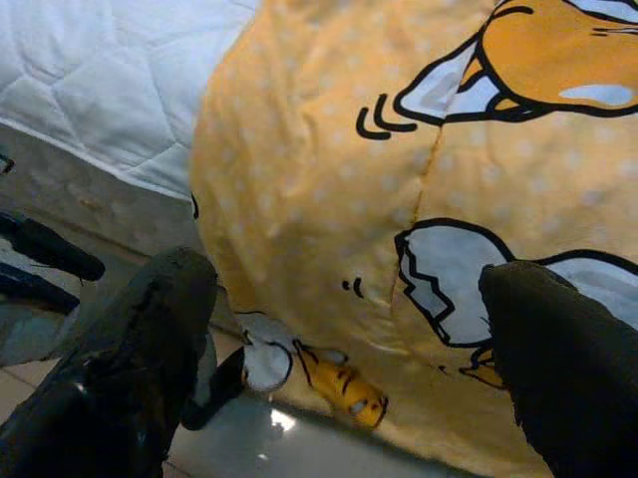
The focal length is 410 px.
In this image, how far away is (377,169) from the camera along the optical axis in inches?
10.81

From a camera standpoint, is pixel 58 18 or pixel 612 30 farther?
pixel 58 18

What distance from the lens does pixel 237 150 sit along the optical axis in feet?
1.080

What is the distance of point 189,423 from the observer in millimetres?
734

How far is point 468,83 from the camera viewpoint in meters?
0.266

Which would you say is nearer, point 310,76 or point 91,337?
point 91,337

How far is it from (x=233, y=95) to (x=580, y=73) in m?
0.252

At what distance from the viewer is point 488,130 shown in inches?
10.04

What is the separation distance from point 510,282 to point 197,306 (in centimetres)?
7.1

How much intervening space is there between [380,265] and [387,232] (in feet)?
0.104

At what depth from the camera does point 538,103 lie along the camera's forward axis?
253mm

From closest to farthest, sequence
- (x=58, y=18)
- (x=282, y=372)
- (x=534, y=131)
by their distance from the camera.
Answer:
(x=534, y=131)
(x=58, y=18)
(x=282, y=372)

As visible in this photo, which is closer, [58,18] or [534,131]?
[534,131]

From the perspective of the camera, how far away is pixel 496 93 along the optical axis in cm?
26.0

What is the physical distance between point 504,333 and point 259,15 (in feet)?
1.085

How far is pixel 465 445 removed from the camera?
1.606 ft

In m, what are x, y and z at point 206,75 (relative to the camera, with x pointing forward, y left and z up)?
(0.346, 0.096, 0.138)

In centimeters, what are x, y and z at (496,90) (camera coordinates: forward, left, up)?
(26.1, -11.8, 9.5)

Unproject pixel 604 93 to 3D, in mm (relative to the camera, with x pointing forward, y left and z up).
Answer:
(250, -181, 89)

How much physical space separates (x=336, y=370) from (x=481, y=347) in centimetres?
26.2

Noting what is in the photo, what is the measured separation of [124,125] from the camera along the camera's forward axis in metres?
0.374

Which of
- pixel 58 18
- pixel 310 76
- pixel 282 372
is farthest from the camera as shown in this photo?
pixel 282 372

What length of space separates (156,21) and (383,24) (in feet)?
0.721
